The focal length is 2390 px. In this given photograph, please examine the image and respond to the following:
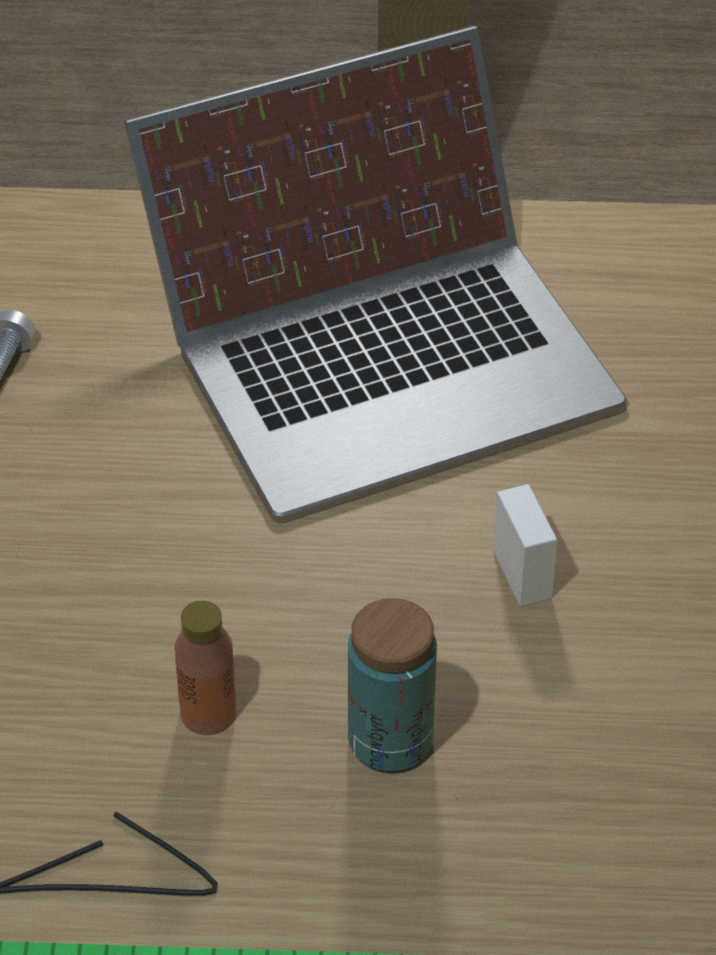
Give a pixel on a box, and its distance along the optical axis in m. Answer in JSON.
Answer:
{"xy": [524, 545], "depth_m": 1.850}

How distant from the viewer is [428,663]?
1.715 m

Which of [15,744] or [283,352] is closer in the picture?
[15,744]

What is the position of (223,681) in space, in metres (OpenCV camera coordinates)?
(-0.100, 0.151, 1.775)

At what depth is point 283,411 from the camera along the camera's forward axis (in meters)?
2.028

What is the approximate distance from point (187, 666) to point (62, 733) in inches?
5.04

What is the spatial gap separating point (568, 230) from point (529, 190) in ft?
4.843

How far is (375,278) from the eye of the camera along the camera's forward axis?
2.132 metres

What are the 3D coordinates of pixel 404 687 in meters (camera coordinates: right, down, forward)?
(0.033, 0.151, 1.713)

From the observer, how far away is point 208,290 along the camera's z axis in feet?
6.822

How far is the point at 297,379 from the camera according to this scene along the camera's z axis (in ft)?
6.741

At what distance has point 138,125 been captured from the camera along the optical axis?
2021 millimetres

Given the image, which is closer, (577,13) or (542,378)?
(542,378)

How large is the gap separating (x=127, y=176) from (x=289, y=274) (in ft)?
5.358

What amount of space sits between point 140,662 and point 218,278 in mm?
387

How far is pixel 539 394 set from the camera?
80.46 inches

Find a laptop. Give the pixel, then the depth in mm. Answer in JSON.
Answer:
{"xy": [358, 276], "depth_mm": 2125}

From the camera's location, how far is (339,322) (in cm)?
210.2

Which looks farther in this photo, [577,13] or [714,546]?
[577,13]
